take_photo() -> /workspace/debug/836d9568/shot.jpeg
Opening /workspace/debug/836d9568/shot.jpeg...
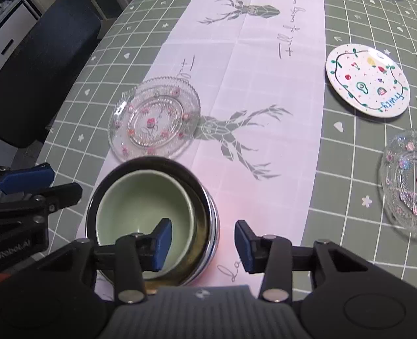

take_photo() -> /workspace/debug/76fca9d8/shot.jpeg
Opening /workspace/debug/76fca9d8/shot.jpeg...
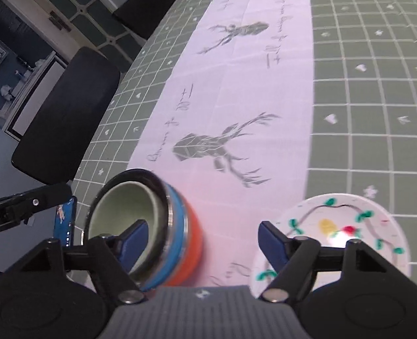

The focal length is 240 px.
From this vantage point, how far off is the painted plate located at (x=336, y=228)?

About 7.9 in

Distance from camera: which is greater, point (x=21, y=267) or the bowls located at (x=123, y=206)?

The bowls located at (x=123, y=206)

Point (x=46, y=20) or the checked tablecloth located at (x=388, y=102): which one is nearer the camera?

The checked tablecloth located at (x=388, y=102)

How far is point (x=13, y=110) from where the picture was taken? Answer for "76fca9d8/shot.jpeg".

About 53.4 in

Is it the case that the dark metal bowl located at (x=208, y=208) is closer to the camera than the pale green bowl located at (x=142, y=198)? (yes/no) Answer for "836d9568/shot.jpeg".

Yes

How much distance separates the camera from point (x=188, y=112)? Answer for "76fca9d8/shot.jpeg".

About 16.1 in

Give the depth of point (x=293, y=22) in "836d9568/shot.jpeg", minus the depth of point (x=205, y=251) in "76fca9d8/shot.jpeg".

4.2 in

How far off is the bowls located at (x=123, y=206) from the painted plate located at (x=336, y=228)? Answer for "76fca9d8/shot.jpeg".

About 8.7 in

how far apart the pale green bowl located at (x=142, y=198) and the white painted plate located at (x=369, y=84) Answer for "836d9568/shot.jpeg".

About 13.9 in

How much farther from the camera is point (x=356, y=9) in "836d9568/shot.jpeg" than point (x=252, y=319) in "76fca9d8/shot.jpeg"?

12.7 in

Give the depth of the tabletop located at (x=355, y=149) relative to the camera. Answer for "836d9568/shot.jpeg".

About 11.1 in

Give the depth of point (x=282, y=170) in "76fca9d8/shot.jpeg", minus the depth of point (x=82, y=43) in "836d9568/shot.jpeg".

-10.2 in

